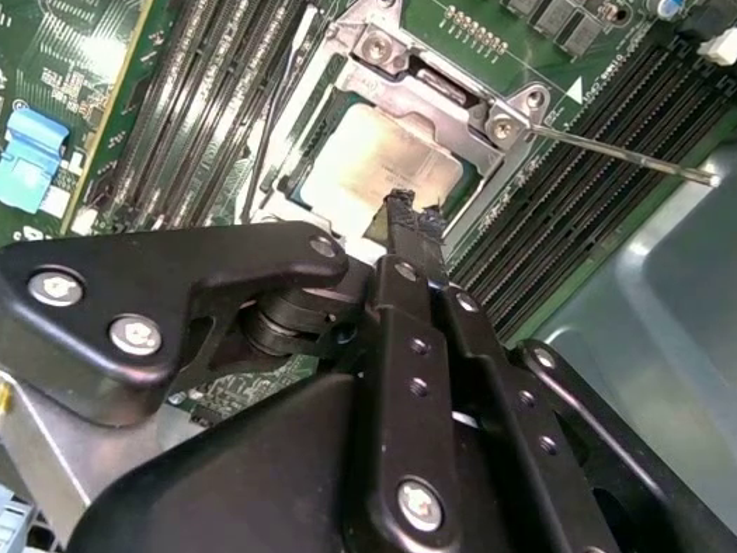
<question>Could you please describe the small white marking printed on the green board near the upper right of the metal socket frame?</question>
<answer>A solid white triangle</answer>
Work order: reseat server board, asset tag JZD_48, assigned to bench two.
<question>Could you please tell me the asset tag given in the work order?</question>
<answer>JZD_48</answer>
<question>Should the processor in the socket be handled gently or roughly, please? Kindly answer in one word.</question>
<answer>Gently</answer>
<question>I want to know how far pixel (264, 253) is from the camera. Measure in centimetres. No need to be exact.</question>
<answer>About 10 cm</answer>
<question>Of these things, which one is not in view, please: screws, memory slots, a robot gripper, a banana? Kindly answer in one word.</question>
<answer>Banana</answer>
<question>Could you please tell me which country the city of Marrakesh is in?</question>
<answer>Marrakesh is in Morocco.</answer>
